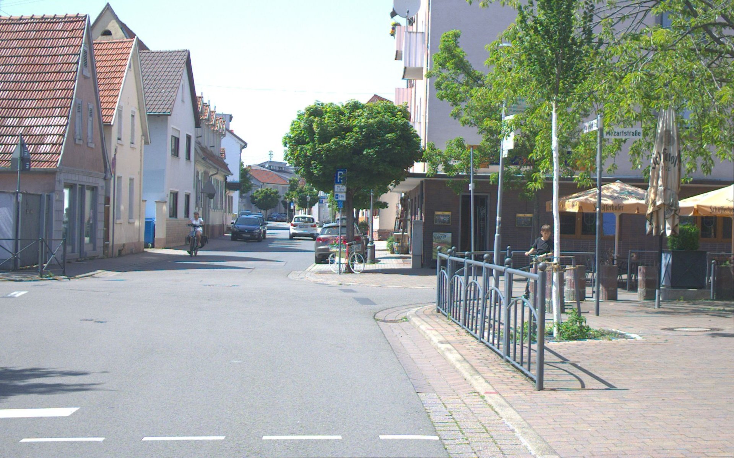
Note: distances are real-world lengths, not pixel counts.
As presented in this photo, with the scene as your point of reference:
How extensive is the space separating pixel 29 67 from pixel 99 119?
267 centimetres

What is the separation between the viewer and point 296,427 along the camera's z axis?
9086 millimetres

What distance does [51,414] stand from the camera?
971cm

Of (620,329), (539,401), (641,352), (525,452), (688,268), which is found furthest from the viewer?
(688,268)

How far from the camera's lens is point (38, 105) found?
1541 inches

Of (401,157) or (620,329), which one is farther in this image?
(401,157)

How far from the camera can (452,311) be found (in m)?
21.2

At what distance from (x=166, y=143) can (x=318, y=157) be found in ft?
67.3

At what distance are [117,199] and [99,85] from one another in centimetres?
470

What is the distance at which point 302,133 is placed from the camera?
38800mm

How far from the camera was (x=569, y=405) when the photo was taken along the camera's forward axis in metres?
10.0

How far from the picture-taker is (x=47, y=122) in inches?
1519

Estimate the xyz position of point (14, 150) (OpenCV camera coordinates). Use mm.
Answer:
(-10205, -2123, 38149)

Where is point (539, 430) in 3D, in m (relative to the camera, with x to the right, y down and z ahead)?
(1.19, 1.39, 8.90)

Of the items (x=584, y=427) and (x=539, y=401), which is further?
(x=539, y=401)

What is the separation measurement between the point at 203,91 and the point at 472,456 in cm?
5705

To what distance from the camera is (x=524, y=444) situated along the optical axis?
8.40 meters

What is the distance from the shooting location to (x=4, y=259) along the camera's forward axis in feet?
110

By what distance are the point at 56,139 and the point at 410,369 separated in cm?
2722

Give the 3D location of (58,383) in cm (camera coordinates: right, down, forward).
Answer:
(-279, 144, 1192)

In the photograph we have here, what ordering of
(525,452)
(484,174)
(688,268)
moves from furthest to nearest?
(484,174), (688,268), (525,452)

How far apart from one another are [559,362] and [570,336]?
2.47 m

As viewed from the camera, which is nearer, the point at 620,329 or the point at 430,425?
the point at 430,425
